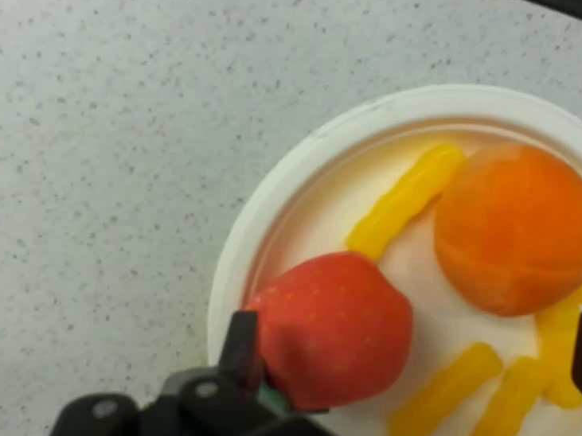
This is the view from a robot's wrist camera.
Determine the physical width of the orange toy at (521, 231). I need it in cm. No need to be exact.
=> ~5cm
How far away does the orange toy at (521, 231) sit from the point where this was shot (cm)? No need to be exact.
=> ~18cm
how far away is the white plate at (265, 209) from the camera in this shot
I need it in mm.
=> ~202mm
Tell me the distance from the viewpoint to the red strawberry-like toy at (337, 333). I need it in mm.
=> ~178mm
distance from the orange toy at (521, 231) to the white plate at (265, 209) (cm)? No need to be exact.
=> ~8cm
